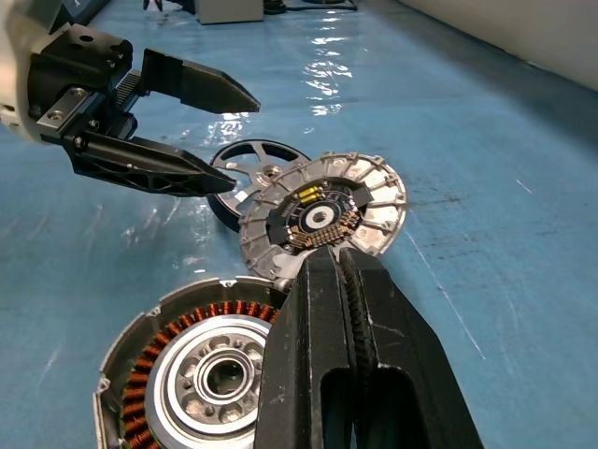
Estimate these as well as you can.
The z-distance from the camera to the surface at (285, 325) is 71mm.
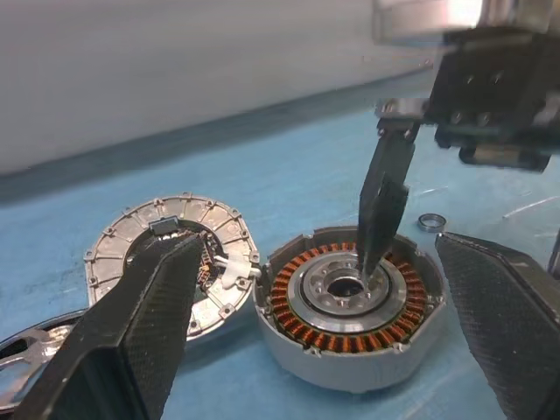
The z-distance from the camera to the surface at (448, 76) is 130mm.
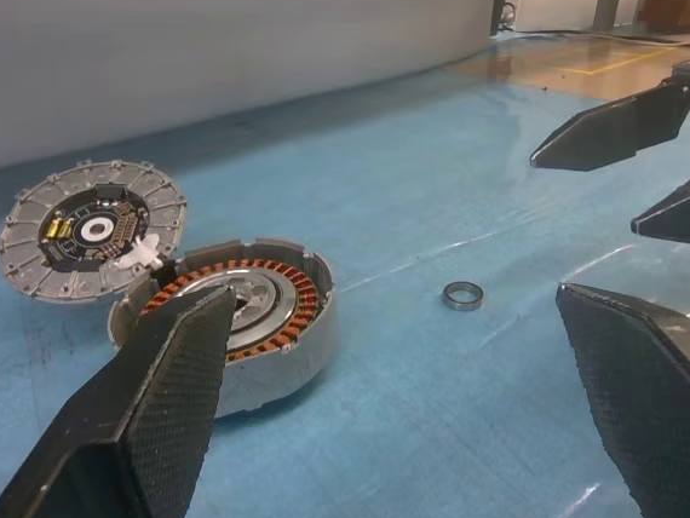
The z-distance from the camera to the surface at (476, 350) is 208mm.
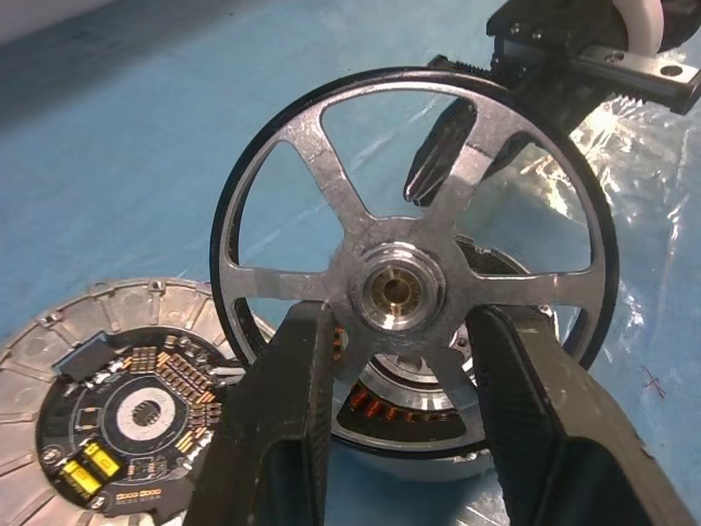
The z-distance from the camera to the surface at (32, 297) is 213mm.
